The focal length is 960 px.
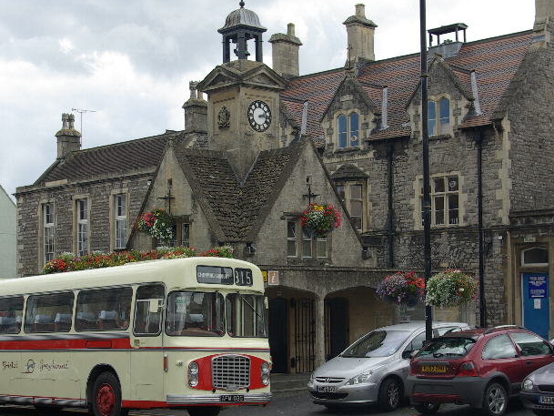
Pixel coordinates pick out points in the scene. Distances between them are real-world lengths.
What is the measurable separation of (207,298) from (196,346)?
3.27ft

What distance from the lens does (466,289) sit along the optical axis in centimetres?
2379

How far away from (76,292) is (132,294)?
1911 mm

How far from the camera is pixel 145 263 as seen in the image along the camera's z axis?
17934mm

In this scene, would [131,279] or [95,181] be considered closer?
[131,279]

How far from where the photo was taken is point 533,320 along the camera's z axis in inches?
1451

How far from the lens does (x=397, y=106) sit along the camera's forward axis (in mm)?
42947

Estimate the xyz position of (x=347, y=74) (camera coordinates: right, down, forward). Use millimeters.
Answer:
(3190, -6016, 43590)

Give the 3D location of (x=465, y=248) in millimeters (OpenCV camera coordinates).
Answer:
(7490, 1594, 38486)

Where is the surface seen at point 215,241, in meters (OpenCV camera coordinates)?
(-1.64, 0.89, 25.54)

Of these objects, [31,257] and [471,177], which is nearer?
[471,177]

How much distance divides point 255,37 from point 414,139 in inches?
343

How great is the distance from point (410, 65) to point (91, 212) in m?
16.7

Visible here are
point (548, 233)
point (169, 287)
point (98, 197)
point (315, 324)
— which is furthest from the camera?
point (98, 197)

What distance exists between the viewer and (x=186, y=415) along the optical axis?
20.5 m

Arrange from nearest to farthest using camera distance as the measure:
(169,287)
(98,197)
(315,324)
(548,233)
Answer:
(169,287) < (315,324) < (548,233) < (98,197)

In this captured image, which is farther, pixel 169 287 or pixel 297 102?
pixel 297 102

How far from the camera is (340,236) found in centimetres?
2855

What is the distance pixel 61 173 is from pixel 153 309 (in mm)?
37212

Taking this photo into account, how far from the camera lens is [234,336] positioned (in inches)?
687

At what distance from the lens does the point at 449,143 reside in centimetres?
3941

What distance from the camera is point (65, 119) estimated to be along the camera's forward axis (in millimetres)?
56372

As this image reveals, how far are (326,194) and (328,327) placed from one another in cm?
397
